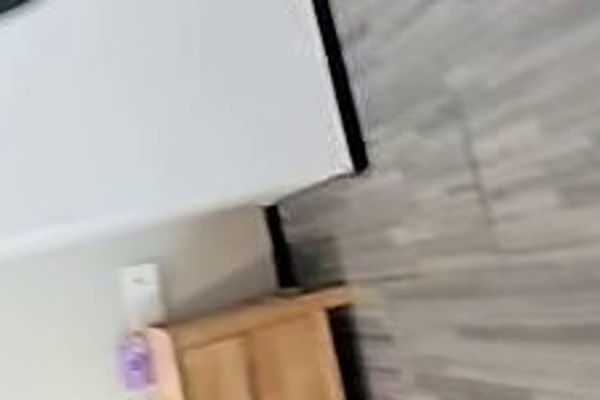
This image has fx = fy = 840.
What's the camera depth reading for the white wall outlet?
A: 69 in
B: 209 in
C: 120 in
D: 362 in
A
